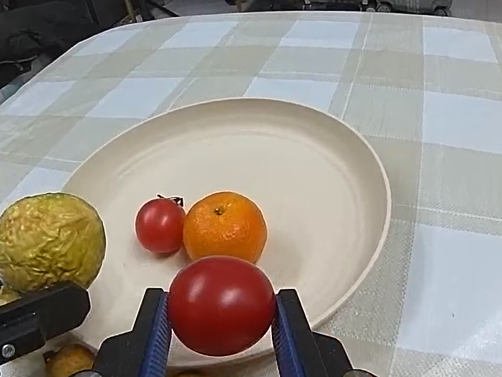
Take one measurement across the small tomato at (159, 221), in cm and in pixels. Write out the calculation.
Actual span ≈ 3.2 cm
Edge pixels: (157, 255), (161, 197)
Span in pixels = √((161 - 157)² + (255 - 197)²) = 58 px
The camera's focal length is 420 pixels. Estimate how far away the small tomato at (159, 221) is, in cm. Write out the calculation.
Depth = focal length · actual span / span in pixels = 420 · 3.2 / 58 = 23.2 cm
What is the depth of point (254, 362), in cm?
17.9
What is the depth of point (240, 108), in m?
0.301
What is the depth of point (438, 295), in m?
0.180
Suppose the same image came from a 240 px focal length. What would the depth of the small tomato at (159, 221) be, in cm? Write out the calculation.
Depth = focal length · actual span / span in pixels = 240 · 3.2 / 58 = 13.2 cm
